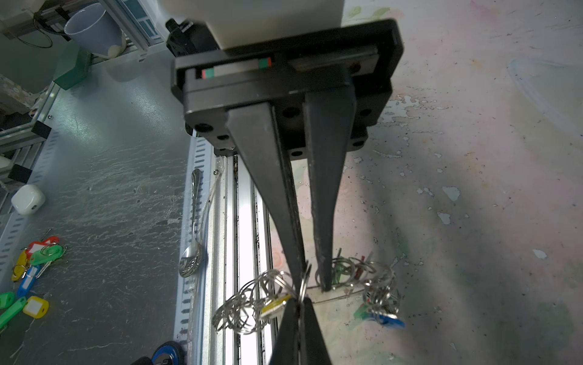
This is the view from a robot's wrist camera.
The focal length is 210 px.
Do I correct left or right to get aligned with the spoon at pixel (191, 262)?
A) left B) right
A
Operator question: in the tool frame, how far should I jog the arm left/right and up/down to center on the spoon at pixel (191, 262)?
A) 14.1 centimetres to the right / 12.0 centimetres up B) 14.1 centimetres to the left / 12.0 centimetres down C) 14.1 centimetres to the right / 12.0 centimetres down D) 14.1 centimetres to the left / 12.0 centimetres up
B
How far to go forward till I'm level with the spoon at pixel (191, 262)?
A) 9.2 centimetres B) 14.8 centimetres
B
